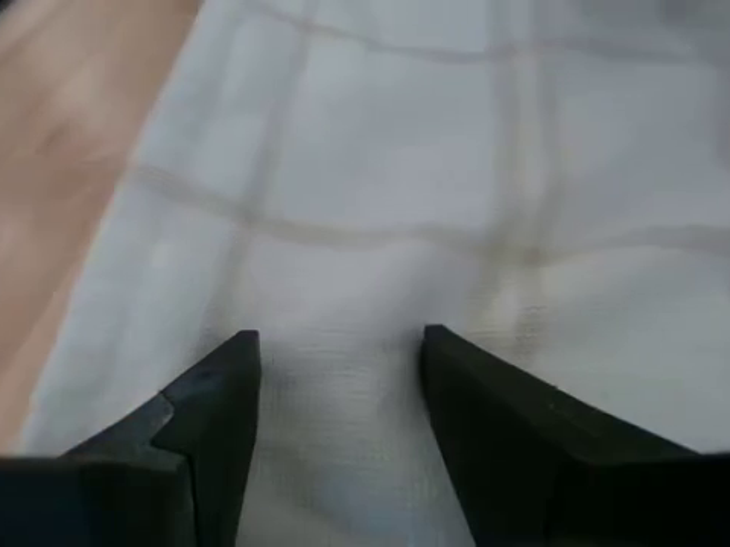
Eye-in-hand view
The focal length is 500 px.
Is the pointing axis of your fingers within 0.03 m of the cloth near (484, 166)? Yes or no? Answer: no
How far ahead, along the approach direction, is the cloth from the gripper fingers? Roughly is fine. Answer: 0.04 m
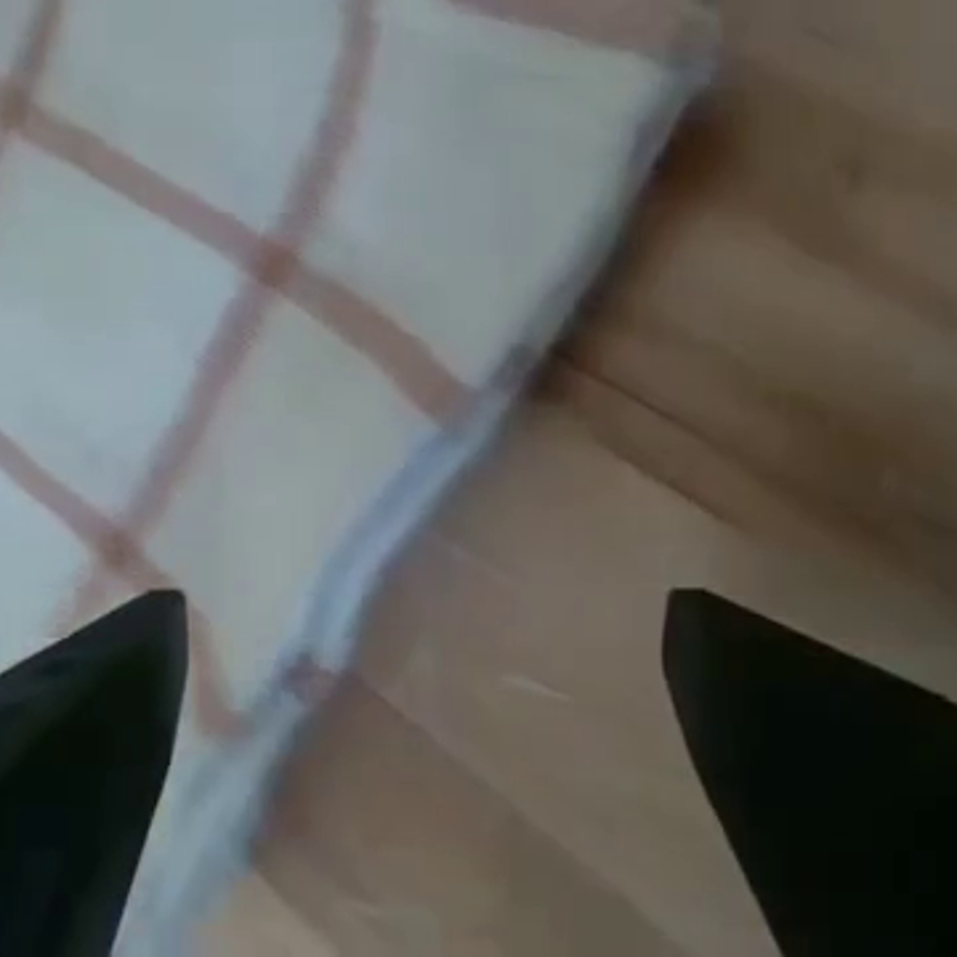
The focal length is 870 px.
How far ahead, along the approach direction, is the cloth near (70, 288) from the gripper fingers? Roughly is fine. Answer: 0.08 m
